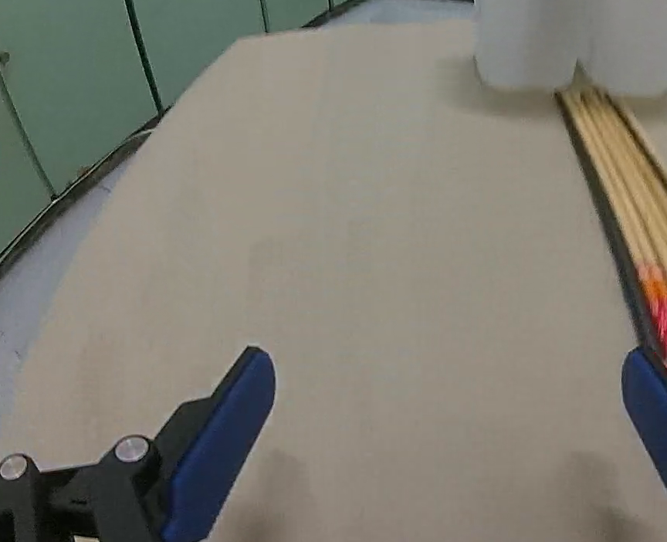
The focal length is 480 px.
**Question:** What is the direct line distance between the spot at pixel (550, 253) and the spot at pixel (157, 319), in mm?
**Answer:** Approximately 168 millimeters.

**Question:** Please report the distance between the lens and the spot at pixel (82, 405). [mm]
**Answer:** Approximately 171 millimeters.

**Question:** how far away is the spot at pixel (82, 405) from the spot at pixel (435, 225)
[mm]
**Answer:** Approximately 171 millimeters.

